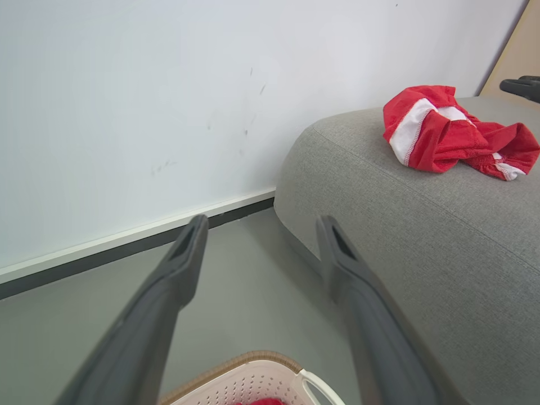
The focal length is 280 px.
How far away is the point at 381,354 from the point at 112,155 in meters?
0.505

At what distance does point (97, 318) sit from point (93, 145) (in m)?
0.304

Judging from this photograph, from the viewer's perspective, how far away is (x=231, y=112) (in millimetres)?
560

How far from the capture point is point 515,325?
1.038ft

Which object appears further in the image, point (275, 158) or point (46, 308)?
point (275, 158)

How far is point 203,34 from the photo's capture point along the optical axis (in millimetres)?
447

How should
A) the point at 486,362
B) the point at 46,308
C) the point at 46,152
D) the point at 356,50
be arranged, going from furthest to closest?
the point at 356,50
the point at 46,308
the point at 46,152
the point at 486,362

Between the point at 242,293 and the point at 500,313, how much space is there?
1.383 feet

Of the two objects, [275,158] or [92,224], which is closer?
[92,224]

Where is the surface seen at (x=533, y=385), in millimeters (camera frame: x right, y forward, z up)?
(323, 313, -223)

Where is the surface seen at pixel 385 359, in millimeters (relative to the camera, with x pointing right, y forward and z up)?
(29, 66, -39)

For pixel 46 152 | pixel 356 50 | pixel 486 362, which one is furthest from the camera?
pixel 356 50

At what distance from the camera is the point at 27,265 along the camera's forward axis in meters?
0.451

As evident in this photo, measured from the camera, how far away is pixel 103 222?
51.4cm

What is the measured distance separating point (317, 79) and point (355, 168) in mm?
306

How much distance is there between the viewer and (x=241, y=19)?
47.2 centimetres

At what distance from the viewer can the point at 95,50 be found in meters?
0.370

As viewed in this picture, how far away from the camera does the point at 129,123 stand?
0.449 m

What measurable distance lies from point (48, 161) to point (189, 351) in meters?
0.384

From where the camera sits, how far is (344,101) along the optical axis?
0.757 meters

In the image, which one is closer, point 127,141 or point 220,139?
point 127,141

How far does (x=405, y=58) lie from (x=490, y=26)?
0.511 metres

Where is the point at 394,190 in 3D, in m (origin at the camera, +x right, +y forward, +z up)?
(0.186, 0.415, 0.018)
